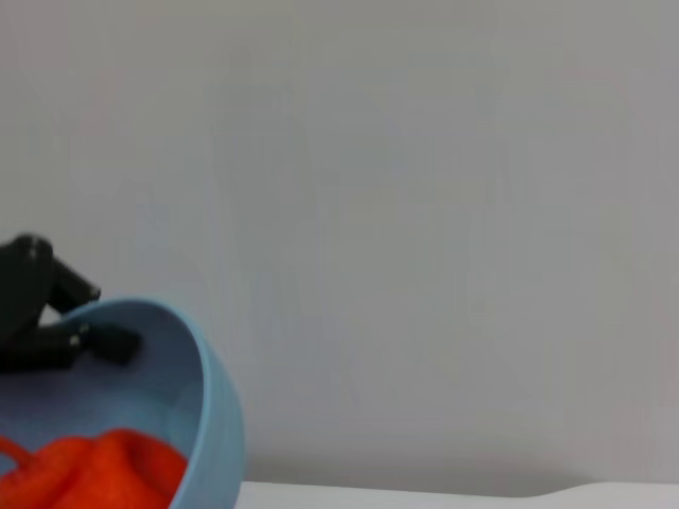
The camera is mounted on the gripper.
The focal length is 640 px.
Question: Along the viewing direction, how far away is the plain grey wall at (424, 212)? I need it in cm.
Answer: 43.1

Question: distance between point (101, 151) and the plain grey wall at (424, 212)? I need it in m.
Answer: 0.278

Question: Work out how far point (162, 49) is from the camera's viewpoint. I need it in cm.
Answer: 47.9

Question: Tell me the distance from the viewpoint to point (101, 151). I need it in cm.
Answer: 53.0

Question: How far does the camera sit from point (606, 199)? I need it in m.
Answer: 0.381

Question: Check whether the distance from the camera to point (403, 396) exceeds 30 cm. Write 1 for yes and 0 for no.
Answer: 1

